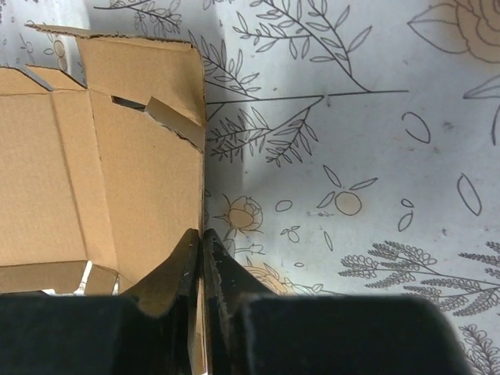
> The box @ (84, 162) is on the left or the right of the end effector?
For the box @ (84, 162), it's left.
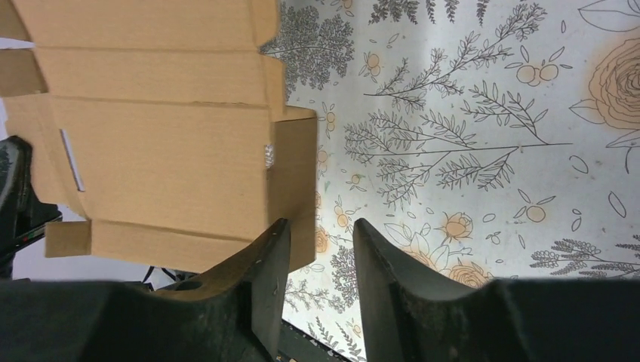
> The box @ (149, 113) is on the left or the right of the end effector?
For the box @ (149, 113), it's left.
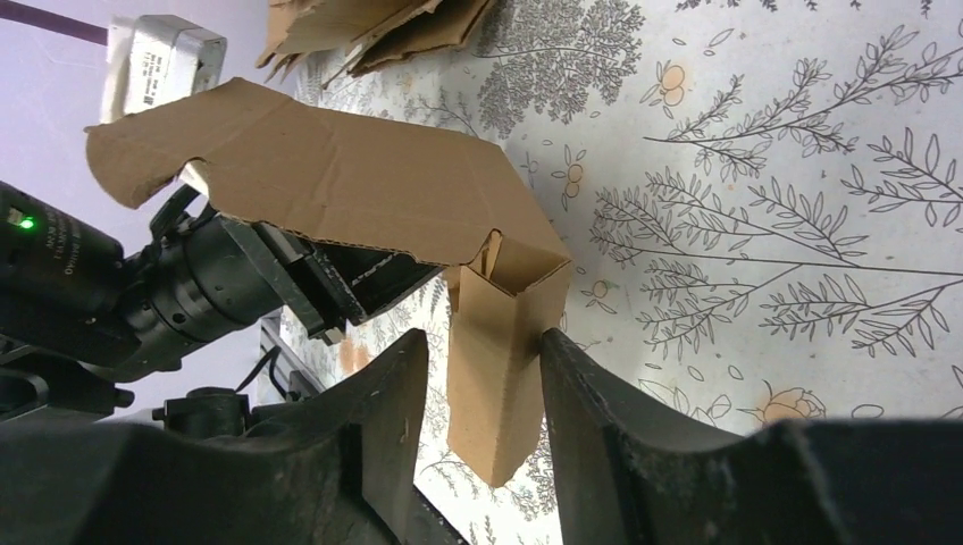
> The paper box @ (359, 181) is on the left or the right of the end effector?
For the paper box @ (359, 181), it's left.
